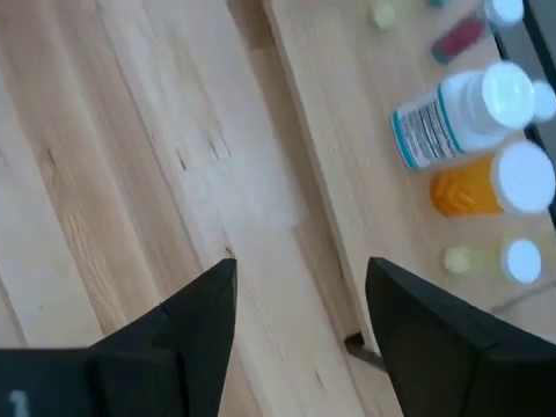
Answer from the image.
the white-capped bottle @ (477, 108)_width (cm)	4.8
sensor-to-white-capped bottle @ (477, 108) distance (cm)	21.2
